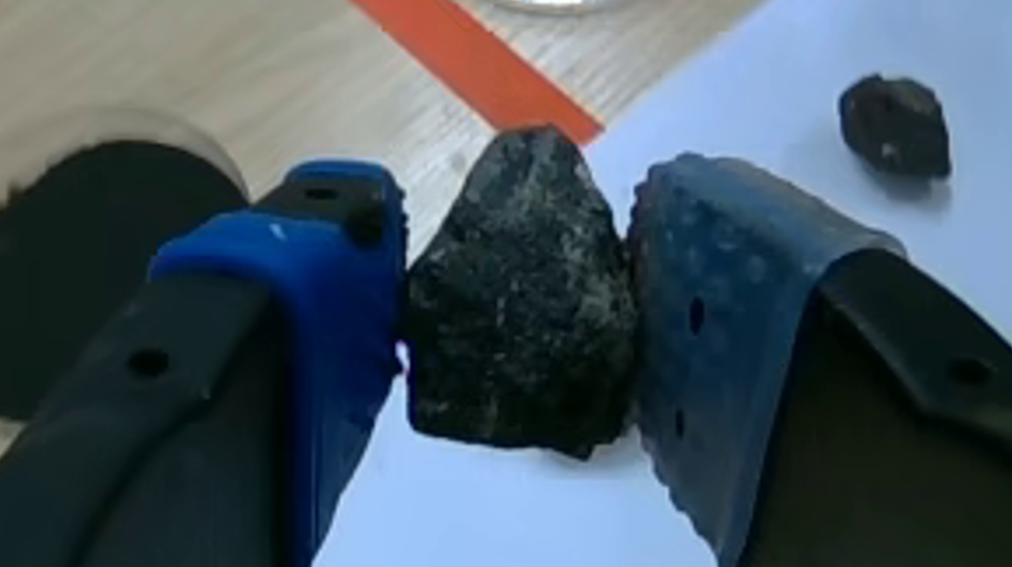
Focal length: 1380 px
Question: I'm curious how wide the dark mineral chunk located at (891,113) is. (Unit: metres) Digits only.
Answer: 0.023

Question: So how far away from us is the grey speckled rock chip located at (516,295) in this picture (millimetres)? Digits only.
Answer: 131

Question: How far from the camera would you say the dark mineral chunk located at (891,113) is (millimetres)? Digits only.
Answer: 312

